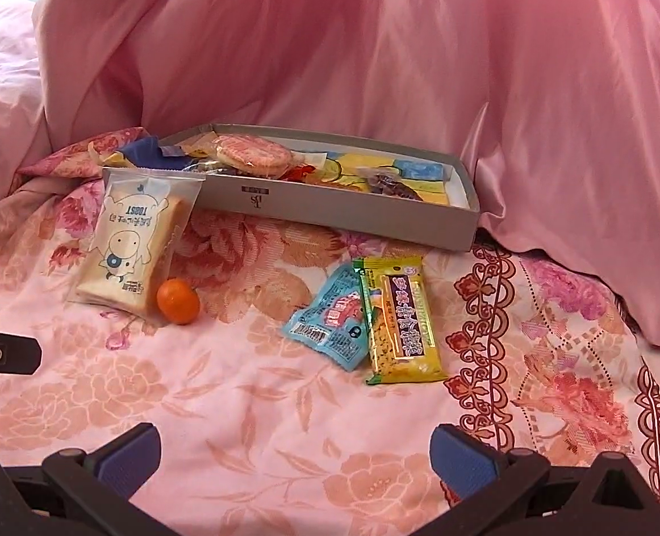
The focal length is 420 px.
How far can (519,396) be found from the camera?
0.279 metres

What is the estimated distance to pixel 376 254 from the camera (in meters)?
0.349

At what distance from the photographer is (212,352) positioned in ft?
0.928

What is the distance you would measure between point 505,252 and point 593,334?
10.6 cm

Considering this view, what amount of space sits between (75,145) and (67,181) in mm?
51

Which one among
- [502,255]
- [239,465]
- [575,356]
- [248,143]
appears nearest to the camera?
[239,465]

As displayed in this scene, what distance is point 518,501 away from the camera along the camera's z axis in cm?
6.6

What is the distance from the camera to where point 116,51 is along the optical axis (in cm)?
46.3

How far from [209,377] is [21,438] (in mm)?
130

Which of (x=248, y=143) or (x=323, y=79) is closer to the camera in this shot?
(x=248, y=143)

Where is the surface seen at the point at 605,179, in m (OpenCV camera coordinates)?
(0.373, -0.133, 0.473)

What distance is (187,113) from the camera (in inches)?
22.51

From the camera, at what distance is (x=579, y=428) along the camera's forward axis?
246 millimetres

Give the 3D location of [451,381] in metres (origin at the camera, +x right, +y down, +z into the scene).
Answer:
(0.087, 0.079, 0.283)

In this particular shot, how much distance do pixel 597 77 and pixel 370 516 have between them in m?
0.611

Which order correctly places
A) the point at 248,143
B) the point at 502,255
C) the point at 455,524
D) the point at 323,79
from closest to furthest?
the point at 455,524
the point at 502,255
the point at 248,143
the point at 323,79

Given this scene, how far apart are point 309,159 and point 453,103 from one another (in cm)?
20.7

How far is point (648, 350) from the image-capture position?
347 mm

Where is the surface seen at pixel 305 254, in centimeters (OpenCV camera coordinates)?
(-2.1, -1.2, 36.1)

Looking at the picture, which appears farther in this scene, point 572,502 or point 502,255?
point 502,255

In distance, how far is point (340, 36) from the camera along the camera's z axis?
0.585 metres

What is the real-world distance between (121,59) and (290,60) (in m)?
0.263

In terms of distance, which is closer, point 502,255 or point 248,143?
point 502,255
